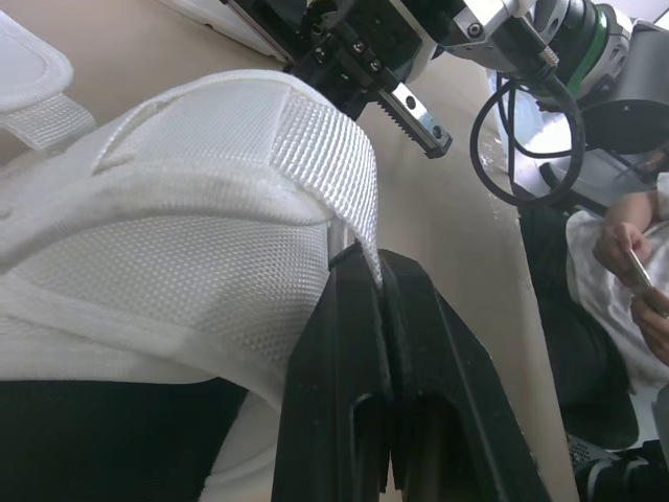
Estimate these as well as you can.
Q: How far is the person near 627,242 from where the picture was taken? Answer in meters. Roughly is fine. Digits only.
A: 0.78
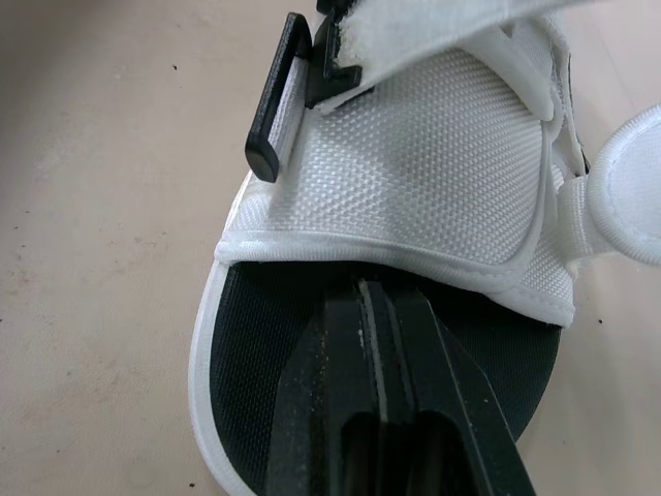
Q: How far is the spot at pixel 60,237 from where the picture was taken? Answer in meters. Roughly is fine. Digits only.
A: 0.11
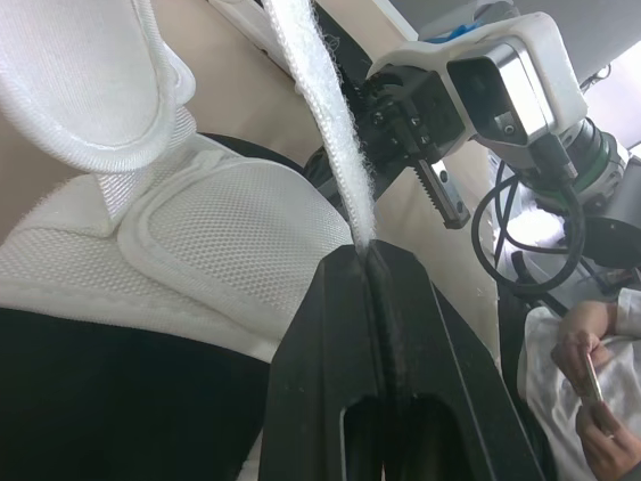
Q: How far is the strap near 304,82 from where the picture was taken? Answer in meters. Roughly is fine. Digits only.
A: 0.08
